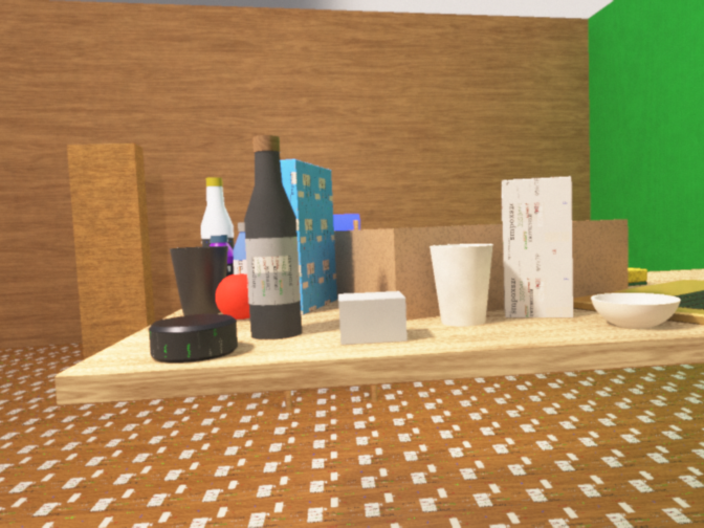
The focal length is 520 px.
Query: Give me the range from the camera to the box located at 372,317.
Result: 54.3 cm
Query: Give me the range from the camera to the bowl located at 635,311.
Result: 53.3 cm
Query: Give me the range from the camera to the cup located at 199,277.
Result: 78.3 cm
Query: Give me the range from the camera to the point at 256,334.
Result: 59.6 cm
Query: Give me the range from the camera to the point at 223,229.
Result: 100.3 cm
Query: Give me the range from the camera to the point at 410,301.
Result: 67.0 cm
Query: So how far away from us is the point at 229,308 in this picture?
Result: 71.4 cm
